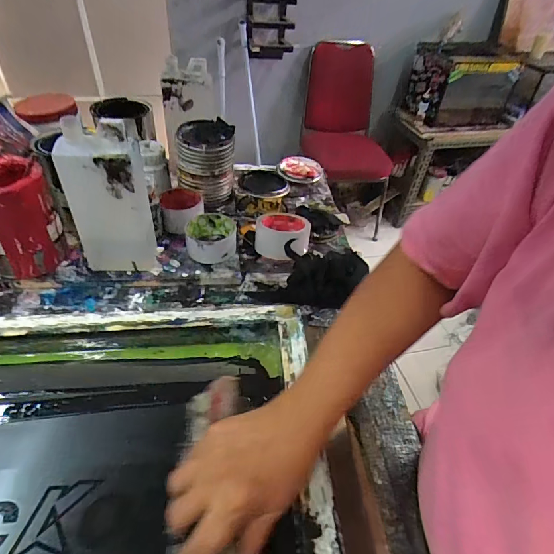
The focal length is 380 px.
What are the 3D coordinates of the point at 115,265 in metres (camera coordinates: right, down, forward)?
(-0.248, -0.018, 0.587)

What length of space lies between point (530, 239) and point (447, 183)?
2.167 meters

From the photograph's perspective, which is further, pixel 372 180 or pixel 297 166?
pixel 372 180

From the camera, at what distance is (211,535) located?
28.1 cm

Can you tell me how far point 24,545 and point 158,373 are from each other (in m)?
0.199

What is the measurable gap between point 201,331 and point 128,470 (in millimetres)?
171

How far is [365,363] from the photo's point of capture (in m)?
0.355

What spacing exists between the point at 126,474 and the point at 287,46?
6.255 ft

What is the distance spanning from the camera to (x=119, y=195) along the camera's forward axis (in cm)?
50.2

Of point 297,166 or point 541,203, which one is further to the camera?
point 297,166

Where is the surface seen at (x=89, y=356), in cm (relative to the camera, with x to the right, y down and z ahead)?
(-23.9, 10.1, 48.7)

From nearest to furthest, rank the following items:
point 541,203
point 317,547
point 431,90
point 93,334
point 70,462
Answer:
point 541,203 → point 317,547 → point 70,462 → point 93,334 → point 431,90

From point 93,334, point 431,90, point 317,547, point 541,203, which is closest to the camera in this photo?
point 541,203

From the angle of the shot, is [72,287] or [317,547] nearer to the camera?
[317,547]

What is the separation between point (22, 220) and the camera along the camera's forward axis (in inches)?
20.48

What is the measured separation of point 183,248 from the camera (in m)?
0.637

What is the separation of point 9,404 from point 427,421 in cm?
52.4

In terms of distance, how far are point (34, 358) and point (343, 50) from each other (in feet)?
6.588

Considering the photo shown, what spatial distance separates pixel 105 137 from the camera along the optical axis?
0.477m

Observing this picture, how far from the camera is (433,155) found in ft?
6.617

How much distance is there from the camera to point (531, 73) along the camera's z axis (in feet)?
6.437

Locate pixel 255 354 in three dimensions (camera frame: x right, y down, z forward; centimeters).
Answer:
(-2.9, 10.2, 50.4)

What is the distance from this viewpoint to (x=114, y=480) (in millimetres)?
385
